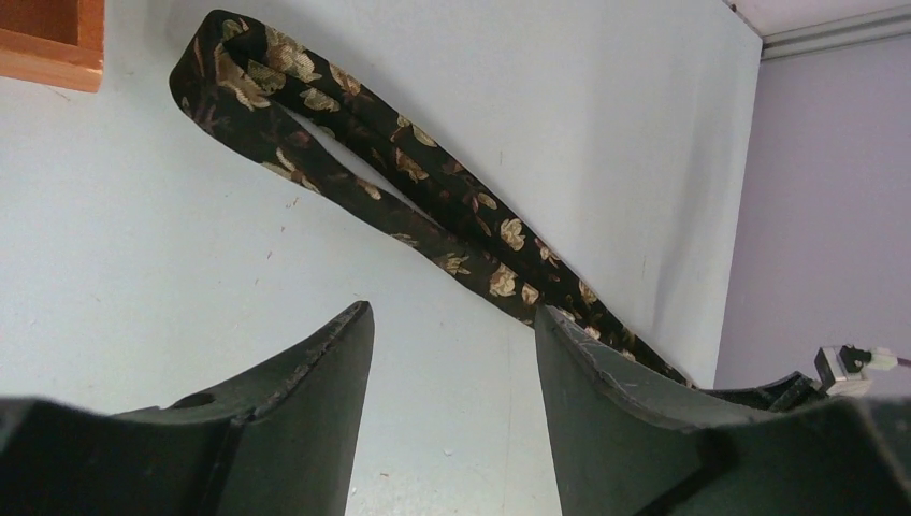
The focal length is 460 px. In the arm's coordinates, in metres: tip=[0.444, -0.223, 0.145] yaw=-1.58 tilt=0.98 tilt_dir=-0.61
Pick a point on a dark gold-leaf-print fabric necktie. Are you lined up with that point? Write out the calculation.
Dark gold-leaf-print fabric necktie: at (245, 70)
Where the gripper would land if it went straight down: (295, 267)
Error right in the picture ≈ -0.027 m
Error up in the picture ≈ 0.095 m
Picture right, in the arm's axes = (cos(yaw), sin(yaw)) = (cos(-1.58), sin(-1.58)) = (-0.009, -1.000)
Picture up, in the arm's axes = (-sin(yaw), cos(yaw)) = (1.000, -0.009)
Move = error right · picture right + error up · picture up = -0.027 · (-0.009, -1.000) + 0.095 · (1.000, -0.009) = (0.095, 0.026) m
Goal = tip + move = (0.444, -0.223) + (0.095, 0.026) = (0.539, -0.197) m
Distance to move = √(0.095² + 0.026²) = 0.098 m
Lined up (within 0.02 m)? 0.098 ≥ 0.02, so no
